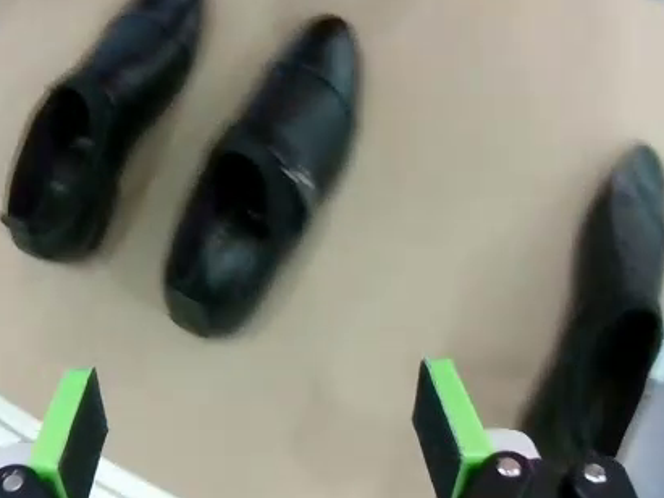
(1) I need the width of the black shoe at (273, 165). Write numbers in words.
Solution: eight centimetres
